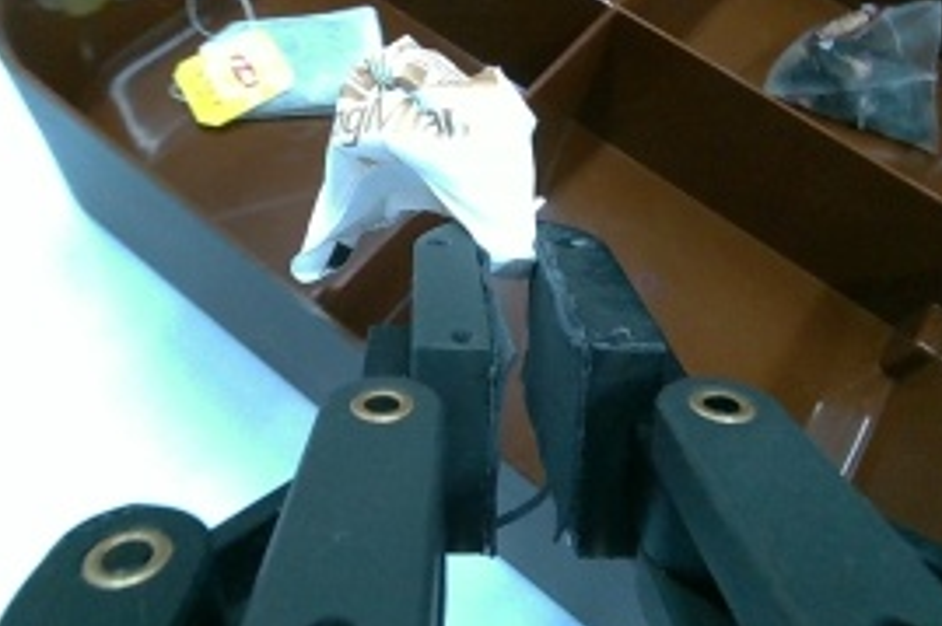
(1) Let's figure out how wide the yellow tag located at 232,75 is.
Solution: 3.3cm
